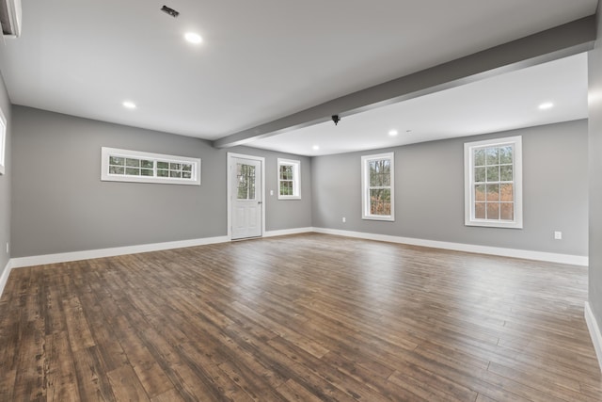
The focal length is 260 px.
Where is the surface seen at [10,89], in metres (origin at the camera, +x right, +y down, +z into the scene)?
(-3.82, -1.46, 3.47)

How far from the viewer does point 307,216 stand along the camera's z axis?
8.66 m

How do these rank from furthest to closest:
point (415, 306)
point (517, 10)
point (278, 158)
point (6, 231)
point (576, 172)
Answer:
1. point (278, 158)
2. point (576, 172)
3. point (6, 231)
4. point (415, 306)
5. point (517, 10)

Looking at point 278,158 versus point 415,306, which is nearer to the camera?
point 415,306

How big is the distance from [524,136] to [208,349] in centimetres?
614

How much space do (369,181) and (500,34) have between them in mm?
5244

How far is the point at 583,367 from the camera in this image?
5.51ft

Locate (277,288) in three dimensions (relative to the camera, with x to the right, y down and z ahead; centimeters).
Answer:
(-29, 105, 317)

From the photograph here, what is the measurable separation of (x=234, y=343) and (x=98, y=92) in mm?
3719

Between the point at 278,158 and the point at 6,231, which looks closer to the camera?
the point at 6,231

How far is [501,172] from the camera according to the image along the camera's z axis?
17.3 ft

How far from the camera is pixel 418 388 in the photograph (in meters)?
1.48

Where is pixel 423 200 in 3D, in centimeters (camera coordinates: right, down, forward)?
(291, -2, 624)

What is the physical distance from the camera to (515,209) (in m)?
5.02

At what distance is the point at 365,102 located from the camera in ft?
11.1

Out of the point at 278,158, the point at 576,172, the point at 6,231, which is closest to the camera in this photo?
the point at 6,231

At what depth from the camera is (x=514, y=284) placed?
3312mm

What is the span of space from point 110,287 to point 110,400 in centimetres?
221

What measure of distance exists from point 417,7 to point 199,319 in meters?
3.08

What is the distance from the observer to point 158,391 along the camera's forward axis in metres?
1.45

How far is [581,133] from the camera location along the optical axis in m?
4.38

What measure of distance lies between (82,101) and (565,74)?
6.18 m

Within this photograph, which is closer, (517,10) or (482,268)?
(517,10)
